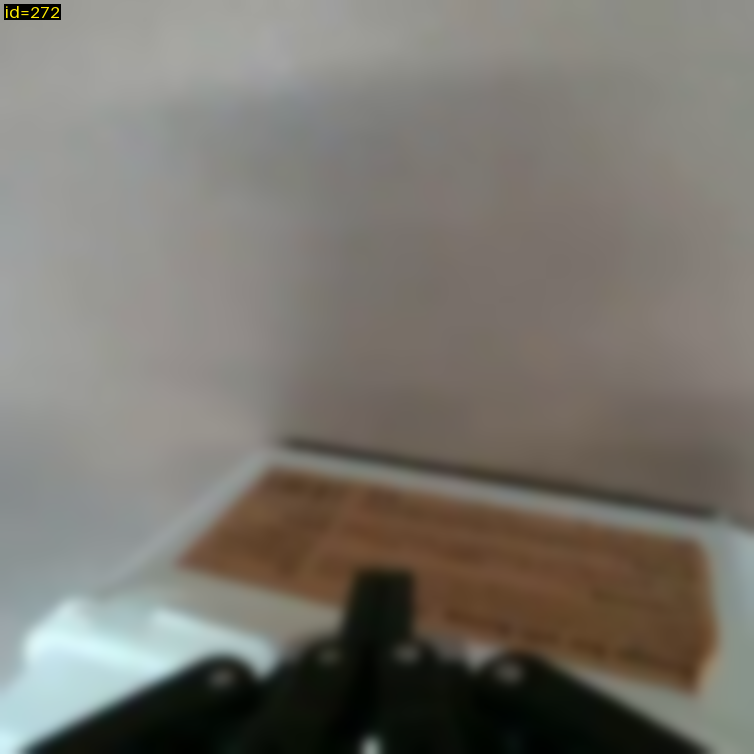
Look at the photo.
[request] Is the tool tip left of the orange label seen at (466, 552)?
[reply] Yes.
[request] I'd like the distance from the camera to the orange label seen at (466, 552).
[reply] 19.1 cm.
